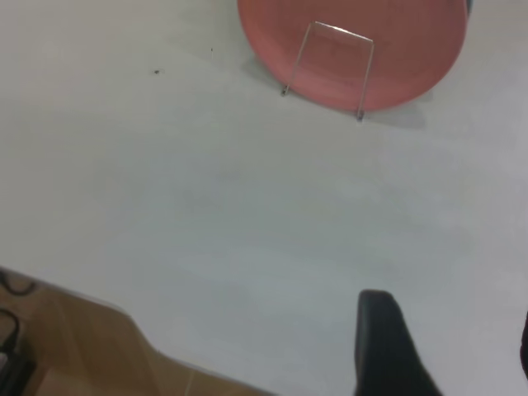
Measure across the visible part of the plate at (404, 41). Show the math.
True size ≈ 18.9 cm
Opposite edges: (260, 60), (455, 60)
Apparent size = 455 - 260 = 195 px
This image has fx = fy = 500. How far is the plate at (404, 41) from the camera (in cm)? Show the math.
Depth = focal length · true size / apparent size = 500 · 18.9 / 195 = 48.5 cm
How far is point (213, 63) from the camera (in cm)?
54.7
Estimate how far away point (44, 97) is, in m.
0.510
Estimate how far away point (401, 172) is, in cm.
50.1
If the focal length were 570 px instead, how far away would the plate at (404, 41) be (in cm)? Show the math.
Depth = focal length · true size / apparent size = 570 · 18.9 / 195 = 55.2 cm
